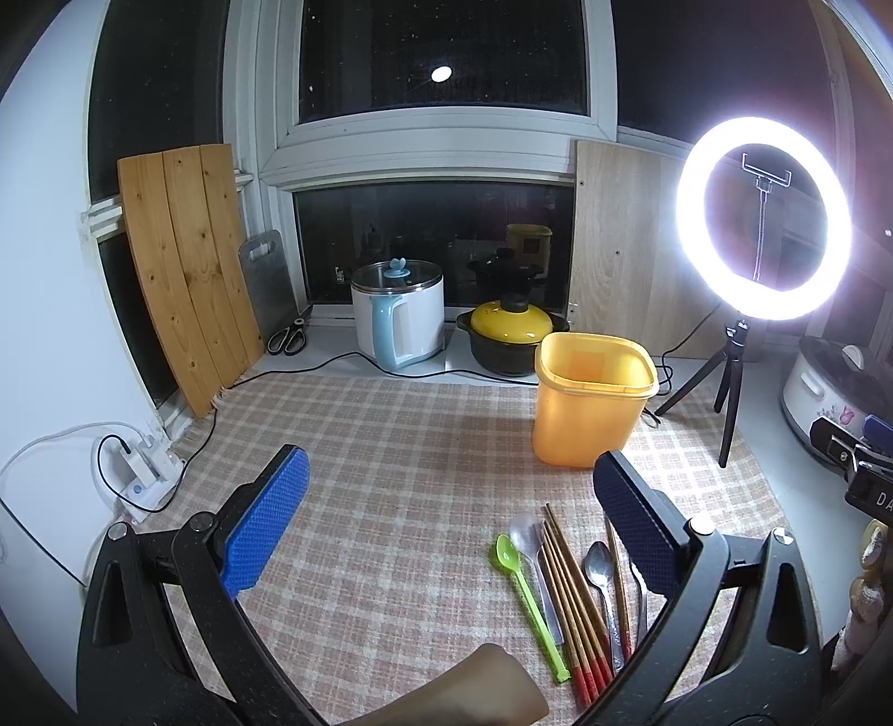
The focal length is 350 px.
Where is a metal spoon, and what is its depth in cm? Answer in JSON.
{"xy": [600, 570], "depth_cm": 27.6}
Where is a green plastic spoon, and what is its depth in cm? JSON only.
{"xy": [528, 601], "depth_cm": 25.5}
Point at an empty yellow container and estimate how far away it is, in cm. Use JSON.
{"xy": [589, 402], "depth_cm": 33.7}
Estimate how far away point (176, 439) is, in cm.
42.1
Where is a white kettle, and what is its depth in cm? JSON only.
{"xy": [399, 319], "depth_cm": 55.2}
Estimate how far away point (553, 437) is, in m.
0.384
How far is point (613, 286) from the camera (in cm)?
58.9
